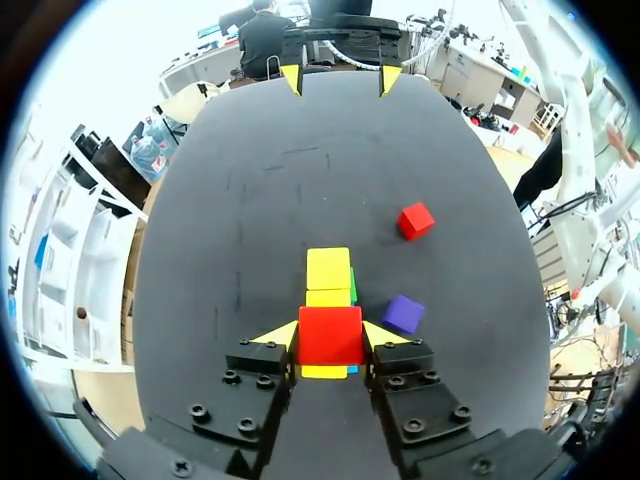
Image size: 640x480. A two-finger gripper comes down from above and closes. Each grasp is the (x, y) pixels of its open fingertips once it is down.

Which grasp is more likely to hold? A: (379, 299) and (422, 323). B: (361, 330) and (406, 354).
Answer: A

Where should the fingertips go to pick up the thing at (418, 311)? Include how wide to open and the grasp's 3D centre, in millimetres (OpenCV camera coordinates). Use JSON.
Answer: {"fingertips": [[377, 304], [420, 326]], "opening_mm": 56, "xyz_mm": [75, 77, 210]}

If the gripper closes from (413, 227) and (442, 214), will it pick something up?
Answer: No

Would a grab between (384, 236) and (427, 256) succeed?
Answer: No

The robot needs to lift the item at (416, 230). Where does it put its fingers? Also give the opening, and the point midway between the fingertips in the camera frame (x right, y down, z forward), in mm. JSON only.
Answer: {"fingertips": [[407, 205], [415, 249]], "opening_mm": 63, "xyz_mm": [104, -23, 251]}

